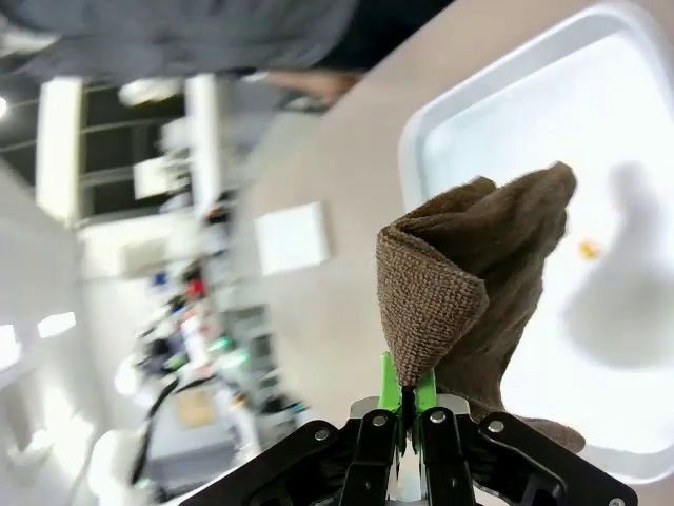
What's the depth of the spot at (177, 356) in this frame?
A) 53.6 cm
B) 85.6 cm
B

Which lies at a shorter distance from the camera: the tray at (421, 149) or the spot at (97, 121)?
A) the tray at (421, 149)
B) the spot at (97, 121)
A

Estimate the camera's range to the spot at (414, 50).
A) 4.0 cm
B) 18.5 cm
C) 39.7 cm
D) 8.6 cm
C

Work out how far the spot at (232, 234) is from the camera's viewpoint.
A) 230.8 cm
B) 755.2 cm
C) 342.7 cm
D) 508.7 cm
D

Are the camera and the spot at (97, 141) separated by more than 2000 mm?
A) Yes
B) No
A

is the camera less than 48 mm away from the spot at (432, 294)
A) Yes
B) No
B

